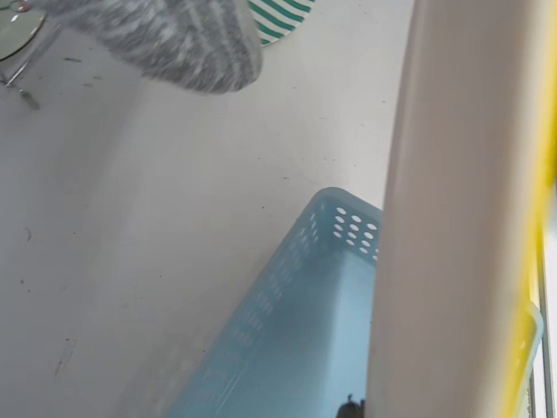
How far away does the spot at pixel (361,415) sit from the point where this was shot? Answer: ~83mm
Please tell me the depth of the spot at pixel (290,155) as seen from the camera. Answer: ~429mm
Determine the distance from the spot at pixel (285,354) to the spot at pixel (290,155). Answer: ~191mm
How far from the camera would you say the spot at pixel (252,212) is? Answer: ~409mm
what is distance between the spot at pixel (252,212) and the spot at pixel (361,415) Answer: ~331mm
